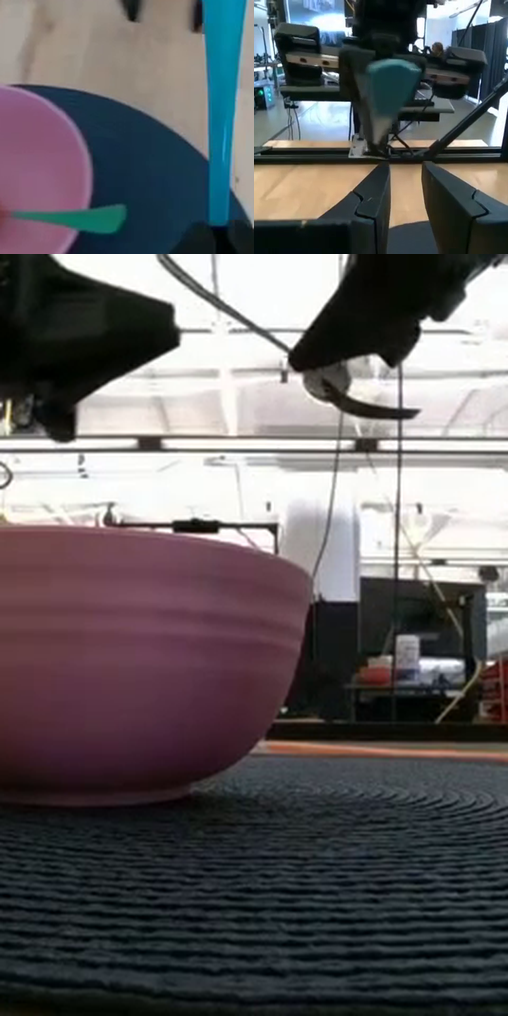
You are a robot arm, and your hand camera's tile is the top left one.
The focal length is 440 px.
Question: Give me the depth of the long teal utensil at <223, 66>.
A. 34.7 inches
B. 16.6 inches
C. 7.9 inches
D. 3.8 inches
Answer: D. 3.8 inches

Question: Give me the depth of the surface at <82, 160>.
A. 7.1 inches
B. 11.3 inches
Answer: B. 11.3 inches

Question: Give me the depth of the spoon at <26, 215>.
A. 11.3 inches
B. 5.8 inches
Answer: A. 11.3 inches

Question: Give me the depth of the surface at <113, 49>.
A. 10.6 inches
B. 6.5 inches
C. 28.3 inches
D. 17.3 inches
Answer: D. 17.3 inches

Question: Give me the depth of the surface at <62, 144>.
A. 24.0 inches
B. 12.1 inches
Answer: B. 12.1 inches

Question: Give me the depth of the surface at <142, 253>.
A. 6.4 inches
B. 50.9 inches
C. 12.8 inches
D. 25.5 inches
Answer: C. 12.8 inches

